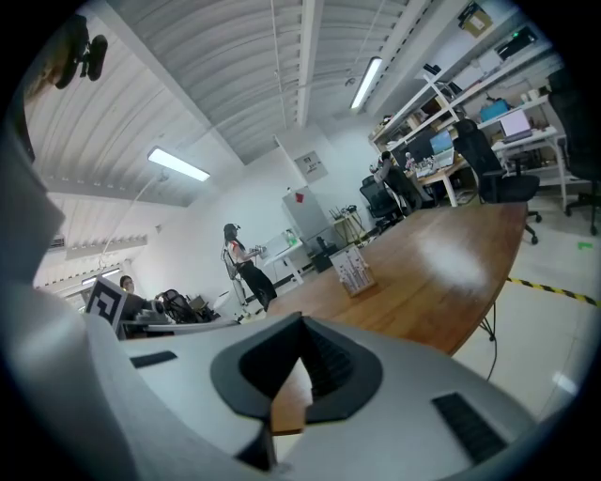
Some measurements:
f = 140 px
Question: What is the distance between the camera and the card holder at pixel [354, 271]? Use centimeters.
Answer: 41.2

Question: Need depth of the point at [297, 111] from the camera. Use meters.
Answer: 2.191

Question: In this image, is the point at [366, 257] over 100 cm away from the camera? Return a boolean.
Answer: False

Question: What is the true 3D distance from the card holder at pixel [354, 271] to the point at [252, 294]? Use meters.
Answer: 3.205

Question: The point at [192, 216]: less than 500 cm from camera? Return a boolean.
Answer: True

